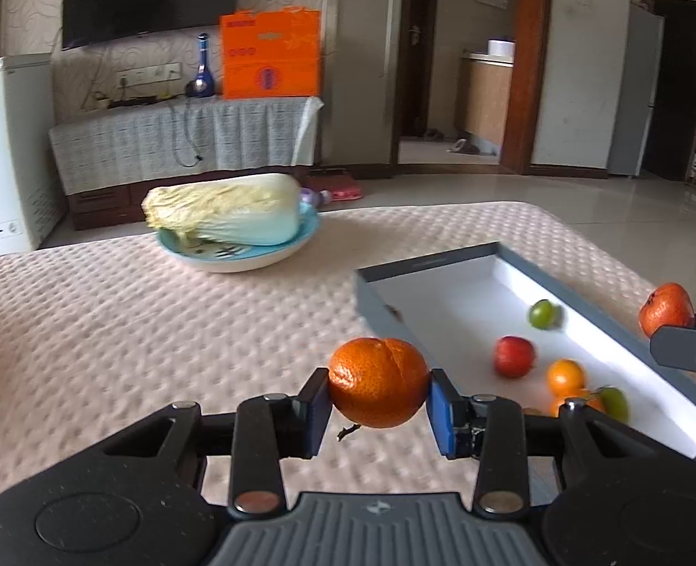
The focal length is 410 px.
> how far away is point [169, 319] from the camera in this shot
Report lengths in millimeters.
Its depth is about 376mm.
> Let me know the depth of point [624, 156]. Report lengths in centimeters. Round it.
Depth: 277cm.
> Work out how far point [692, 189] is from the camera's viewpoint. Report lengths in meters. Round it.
About 2.97m from the camera.
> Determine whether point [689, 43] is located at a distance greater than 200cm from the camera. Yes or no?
Yes
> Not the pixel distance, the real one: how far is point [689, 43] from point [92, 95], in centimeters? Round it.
About 496cm, straight-line.
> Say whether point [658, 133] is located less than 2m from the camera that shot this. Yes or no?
No
